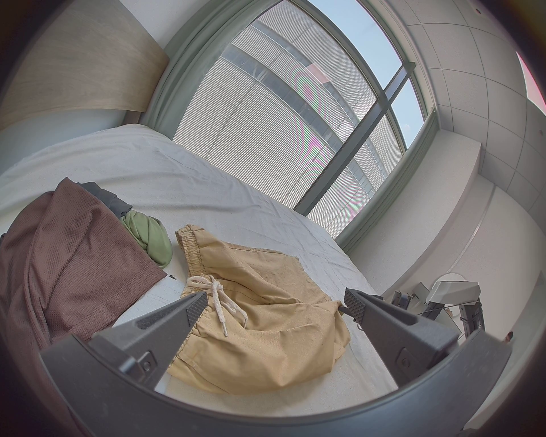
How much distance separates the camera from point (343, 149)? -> Approx. 1350 mm
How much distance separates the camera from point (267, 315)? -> Approx. 233 mm
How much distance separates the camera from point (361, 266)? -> Approx. 1790 mm
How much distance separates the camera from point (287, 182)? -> Approx. 1396 mm
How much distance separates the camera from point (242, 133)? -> Approx. 1037 mm
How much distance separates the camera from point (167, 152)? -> Approx. 614 mm
